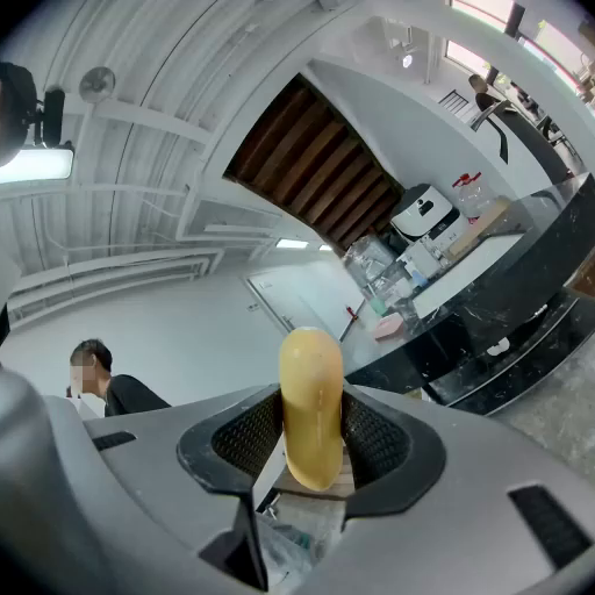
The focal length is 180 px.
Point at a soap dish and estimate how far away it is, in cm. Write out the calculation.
Location: (382, 327)
Endpoints: (373, 336), (401, 317)
Span in the image = √((401 − 373)² + (336 − 317)²) = 34 px
Actual span ≈ 11.8 cm
Depth = focal length × actual span ÷ span in the image = 180 × 11.8 ÷ 34 = 62.5 cm
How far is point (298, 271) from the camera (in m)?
3.998
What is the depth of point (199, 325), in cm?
178.7
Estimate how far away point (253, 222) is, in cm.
257.9
